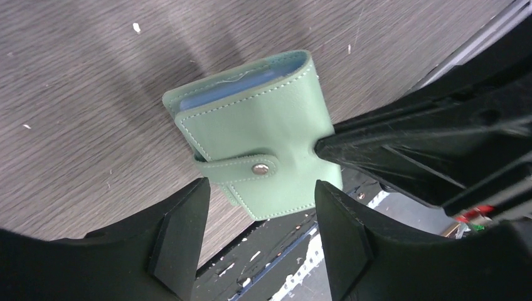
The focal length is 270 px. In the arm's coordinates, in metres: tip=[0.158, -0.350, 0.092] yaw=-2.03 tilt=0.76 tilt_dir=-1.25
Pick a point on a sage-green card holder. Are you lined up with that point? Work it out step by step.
Sage-green card holder: pixel (250, 114)
Going straight down, the gripper lands at: (244, 173)
Gap right in the picture ~ -0.004 m
Gap up in the picture ~ 0.039 m
Picture right, in the arm's axes = (cos(yaw), sin(yaw)) = (cos(-2.03), sin(-2.03)) = (-0.443, -0.896)
Picture up, in the arm's axes = (-sin(yaw), cos(yaw)) = (0.896, -0.443)
Move = gap right * picture right + gap up * picture up = -0.004 * (-0.443, -0.896) + 0.039 * (0.896, -0.443) = (0.037, -0.014) m
New position = tip + move = (0.158, -0.350) + (0.037, -0.014) = (0.195, -0.364) m
Distance to move = sqrt(0.037**2 + (-0.014)**2) = 0.040 m
Lined up (within 0.02 m)? 0.040 >= 0.02, so no
